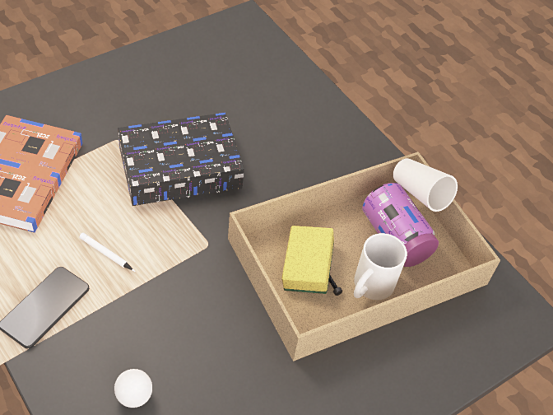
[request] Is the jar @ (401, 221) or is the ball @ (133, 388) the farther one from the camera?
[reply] the jar
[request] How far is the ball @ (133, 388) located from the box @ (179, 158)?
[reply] 45 cm
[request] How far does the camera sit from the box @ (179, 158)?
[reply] 147 cm
